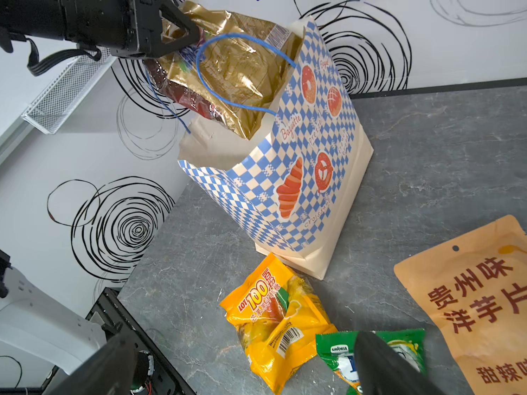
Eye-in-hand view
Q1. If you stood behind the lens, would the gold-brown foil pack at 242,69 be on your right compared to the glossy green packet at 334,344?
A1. no

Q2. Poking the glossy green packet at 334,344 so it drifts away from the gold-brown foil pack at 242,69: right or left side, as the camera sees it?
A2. left

